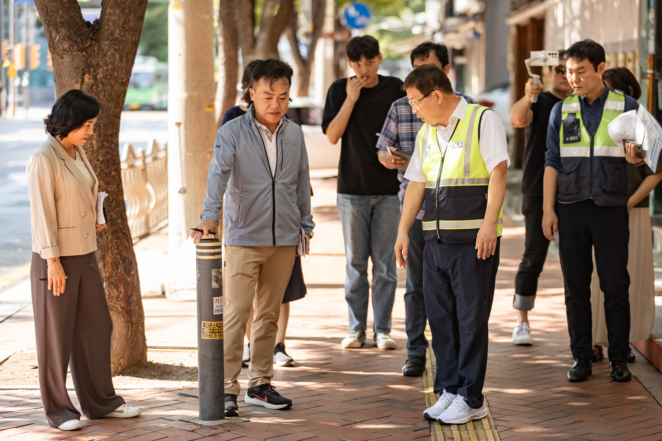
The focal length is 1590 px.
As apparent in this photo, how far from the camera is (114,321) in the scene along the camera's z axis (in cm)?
1103

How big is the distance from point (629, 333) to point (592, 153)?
4.18ft

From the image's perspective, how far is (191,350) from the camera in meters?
12.4

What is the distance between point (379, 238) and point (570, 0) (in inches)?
664

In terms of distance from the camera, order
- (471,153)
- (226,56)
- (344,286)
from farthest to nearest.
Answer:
(226,56) > (344,286) > (471,153)

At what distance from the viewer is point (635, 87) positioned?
11.0 metres

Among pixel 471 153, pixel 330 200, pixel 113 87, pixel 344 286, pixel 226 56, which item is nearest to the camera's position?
pixel 471 153

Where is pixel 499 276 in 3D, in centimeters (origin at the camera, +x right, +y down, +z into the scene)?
(189, 63, 1783)

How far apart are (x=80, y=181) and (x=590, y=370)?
387cm

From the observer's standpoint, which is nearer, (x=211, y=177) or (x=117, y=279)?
(x=211, y=177)

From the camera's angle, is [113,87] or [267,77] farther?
[113,87]

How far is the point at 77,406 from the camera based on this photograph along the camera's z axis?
9368 mm

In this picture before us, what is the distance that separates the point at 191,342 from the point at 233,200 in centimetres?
356

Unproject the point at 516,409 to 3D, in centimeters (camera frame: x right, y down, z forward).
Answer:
(111, 113, 955)

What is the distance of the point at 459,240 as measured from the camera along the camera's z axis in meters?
8.87

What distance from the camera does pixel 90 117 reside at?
28.3 feet

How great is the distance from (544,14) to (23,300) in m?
19.6

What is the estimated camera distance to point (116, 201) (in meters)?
11.0

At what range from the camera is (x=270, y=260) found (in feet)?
31.4

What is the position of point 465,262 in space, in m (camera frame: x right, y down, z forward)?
(0.75, 0.23, 8.89)

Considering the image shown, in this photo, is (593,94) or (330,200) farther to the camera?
(330,200)

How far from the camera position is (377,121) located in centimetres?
1198

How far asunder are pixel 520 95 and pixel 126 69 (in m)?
25.8
